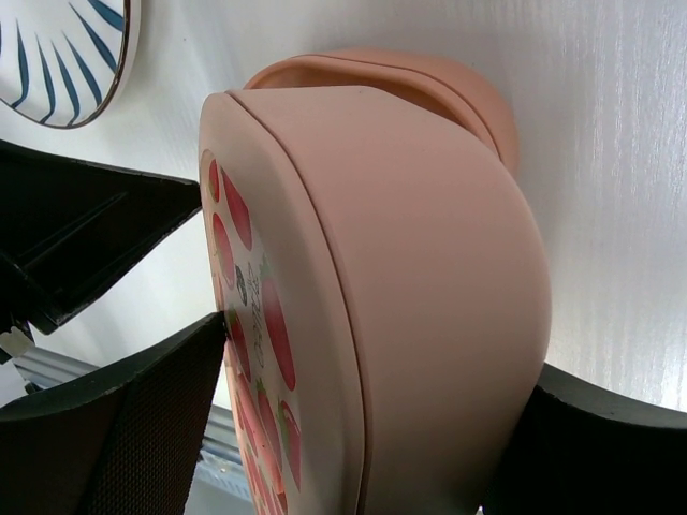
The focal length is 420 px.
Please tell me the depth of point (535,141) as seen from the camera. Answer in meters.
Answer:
0.153
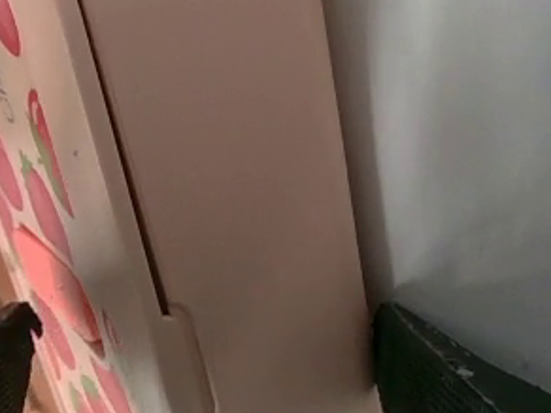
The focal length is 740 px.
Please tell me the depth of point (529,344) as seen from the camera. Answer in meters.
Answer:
0.117
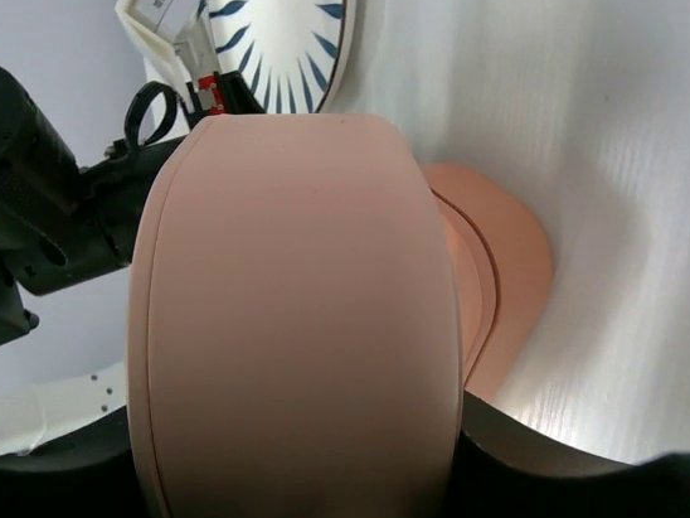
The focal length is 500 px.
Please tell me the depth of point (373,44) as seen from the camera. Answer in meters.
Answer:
0.293
